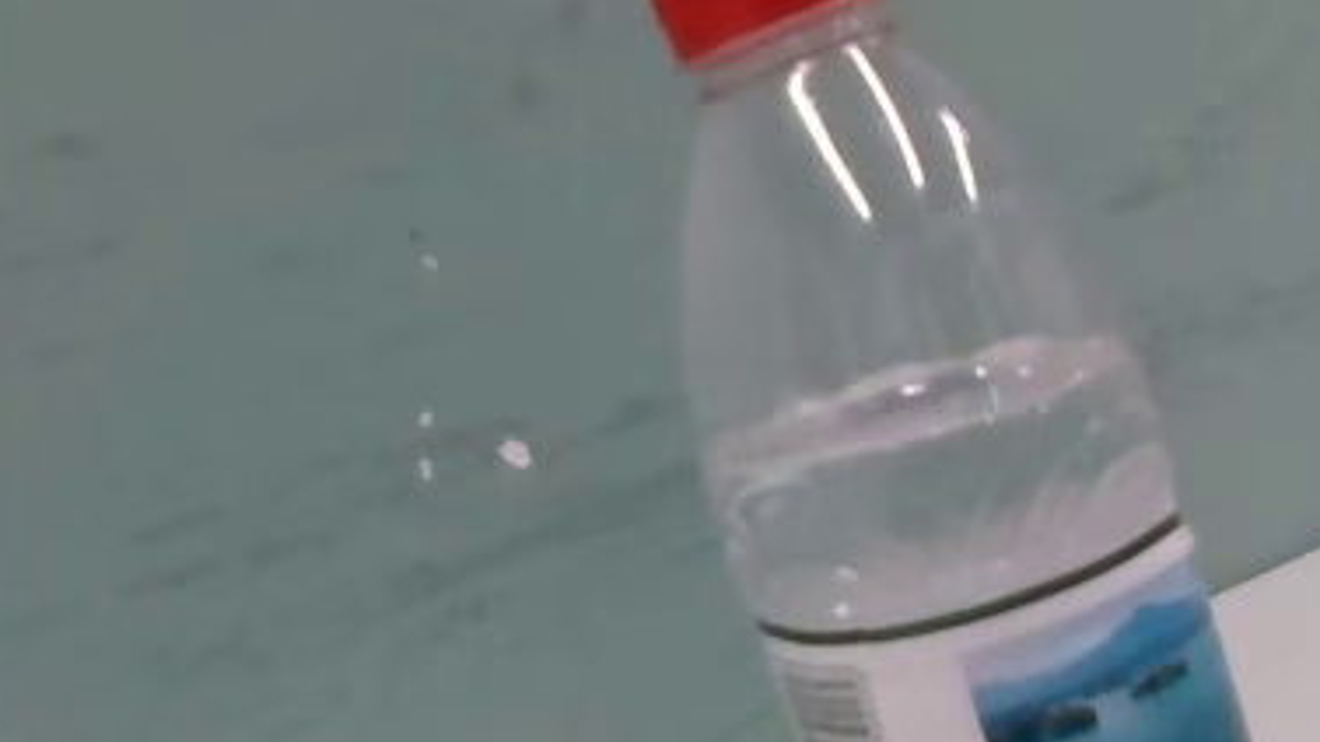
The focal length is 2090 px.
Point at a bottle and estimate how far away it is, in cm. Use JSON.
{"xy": [926, 418], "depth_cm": 28.7}
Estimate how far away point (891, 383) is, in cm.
29.0
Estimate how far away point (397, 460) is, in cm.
57.9
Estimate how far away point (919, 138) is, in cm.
29.2
